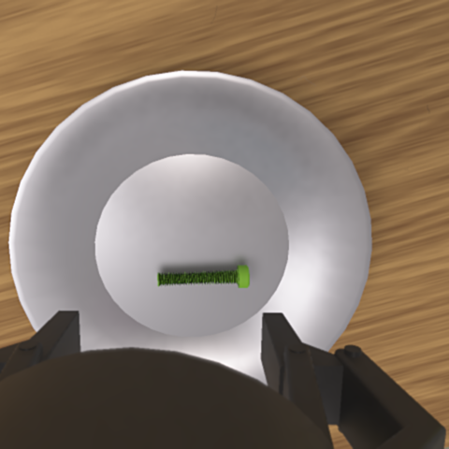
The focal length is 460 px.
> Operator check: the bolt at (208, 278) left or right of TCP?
Right
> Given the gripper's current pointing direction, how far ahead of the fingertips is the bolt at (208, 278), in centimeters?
8.6 centimeters
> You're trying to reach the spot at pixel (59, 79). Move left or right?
Left
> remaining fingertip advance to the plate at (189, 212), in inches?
3.6 inches
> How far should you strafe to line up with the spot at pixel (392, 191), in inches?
4.5 inches right
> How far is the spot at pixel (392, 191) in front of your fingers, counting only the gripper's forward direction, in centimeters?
9.9 centimeters
